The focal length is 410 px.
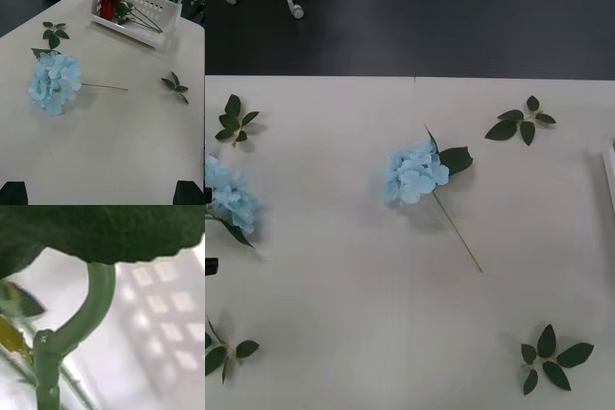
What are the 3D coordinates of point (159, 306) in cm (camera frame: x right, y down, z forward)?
(4.6, -0.3, 34.4)

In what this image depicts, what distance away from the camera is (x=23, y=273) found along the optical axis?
338 mm

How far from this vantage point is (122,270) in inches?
14.14

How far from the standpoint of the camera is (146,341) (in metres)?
0.368

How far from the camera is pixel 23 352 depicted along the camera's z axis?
0.326 m

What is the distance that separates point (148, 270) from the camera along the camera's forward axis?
329mm

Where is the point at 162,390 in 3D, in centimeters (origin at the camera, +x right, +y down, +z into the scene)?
(4.8, 6.8, 37.2)

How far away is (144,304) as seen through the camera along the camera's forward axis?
0.362 meters

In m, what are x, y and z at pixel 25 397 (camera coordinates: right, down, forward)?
(-0.062, 0.071, 0.340)

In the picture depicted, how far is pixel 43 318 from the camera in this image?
1.124 ft

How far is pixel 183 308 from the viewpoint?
1.037 ft

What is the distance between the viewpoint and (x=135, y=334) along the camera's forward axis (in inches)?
14.40
